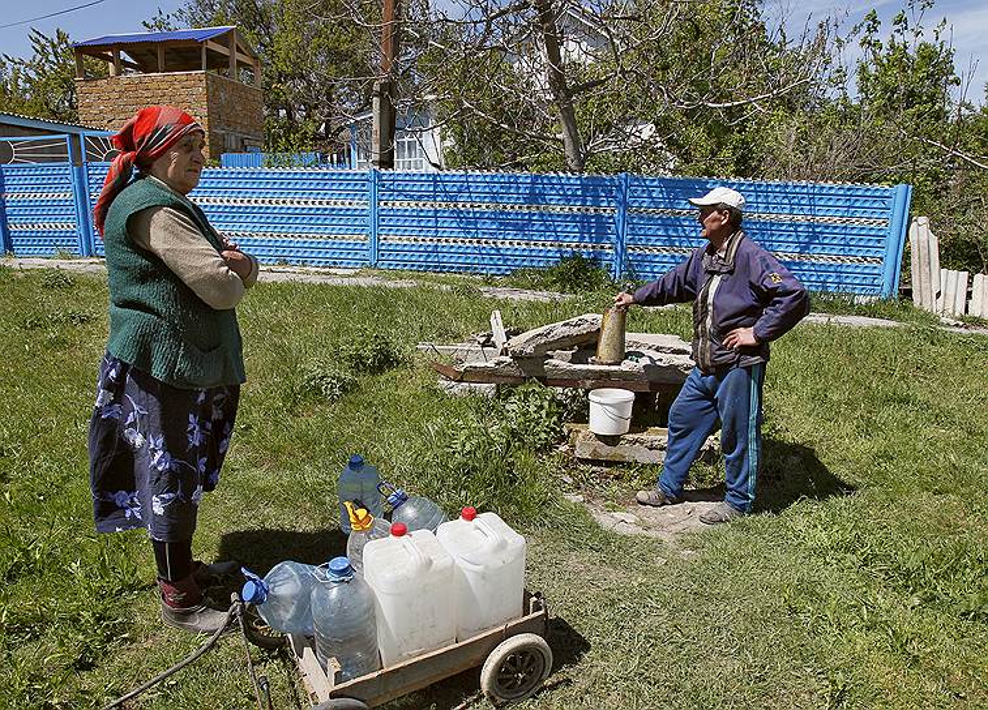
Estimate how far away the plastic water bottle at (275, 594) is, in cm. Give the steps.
Edges: (241, 573), (319, 573)
Actual size ≈ 31.2 cm
Apparent size = 319 - 241 = 78 px
Focal length ≈ 700 px
Distance = focal length * actual size / apparent size = 700 * 31.2 / 78 = 280.0 cm
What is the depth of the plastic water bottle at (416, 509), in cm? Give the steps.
Edges: (378, 489), (446, 515)
Actual size ≈ 35.6 cm
Apparent size = sqrt((446 - 378)^2 + (515 - 489)^2) = 73 px
Distance = focal length * actual size / apparent size = 700 * 35.6 / 73 = 341.4 cm
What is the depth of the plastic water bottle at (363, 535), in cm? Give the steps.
Edges: (359, 505), (359, 571)
Actual size ≈ 28.9 cm
Apparent size = 571 - 505 = 66 px
Distance = focal length * actual size / apparent size = 700 * 28.9 / 66 = 306.5 cm
